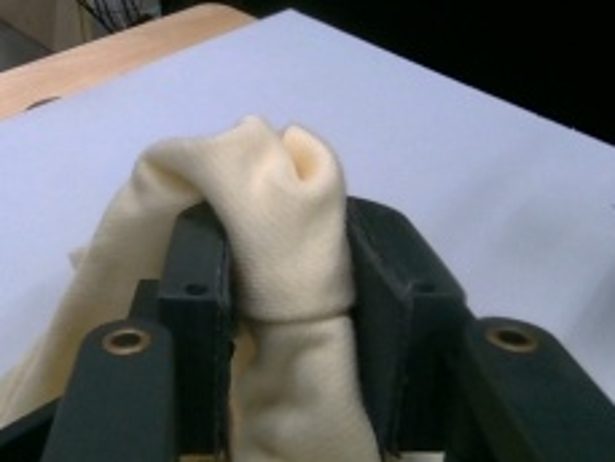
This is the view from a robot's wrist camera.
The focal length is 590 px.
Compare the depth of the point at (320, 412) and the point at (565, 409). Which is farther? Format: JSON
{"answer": "point at (320, 412)"}

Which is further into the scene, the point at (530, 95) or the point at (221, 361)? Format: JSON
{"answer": "point at (530, 95)"}

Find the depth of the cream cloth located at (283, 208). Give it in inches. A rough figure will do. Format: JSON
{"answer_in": 4}

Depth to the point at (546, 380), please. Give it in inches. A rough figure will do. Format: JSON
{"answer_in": 3}

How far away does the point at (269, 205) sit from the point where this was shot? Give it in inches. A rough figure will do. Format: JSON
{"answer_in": 4}

